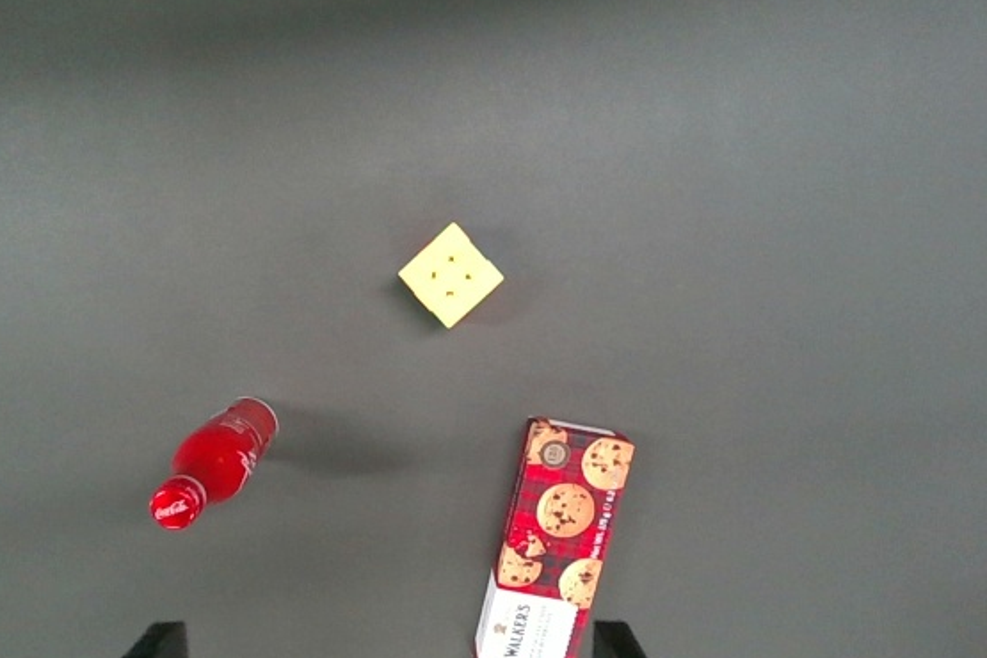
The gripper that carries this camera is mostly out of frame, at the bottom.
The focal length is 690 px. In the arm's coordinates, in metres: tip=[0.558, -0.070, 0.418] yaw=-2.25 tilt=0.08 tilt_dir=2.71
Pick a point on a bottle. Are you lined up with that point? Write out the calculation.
Bottle: pixel (214, 461)
Going straight down, the gripper lands at: (405, 356)
Gap right in the picture ~ -0.127 m
Gap up in the picture ~ -0.048 m
Picture right, in the arm's axes = (cos(yaw), sin(yaw)) = (cos(-2.25), sin(-2.25)) = (-0.628, -0.778)
Picture up, in the arm's axes = (-sin(yaw), cos(yaw)) = (0.778, -0.628)
Move = gap right * picture right + gap up * picture up = -0.127 * (-0.628, -0.778) + (-0.048) * (0.778, -0.628) = (0.042, 0.129) m
Target = tip + move = (0.558, -0.070) + (0.042, 0.129) = (0.600, 0.059) m
Distance to move = sqrt(0.042**2 + 0.129**2) = 0.136 m
Lined up (within 0.02 m)? 0.136 >= 0.02, so no
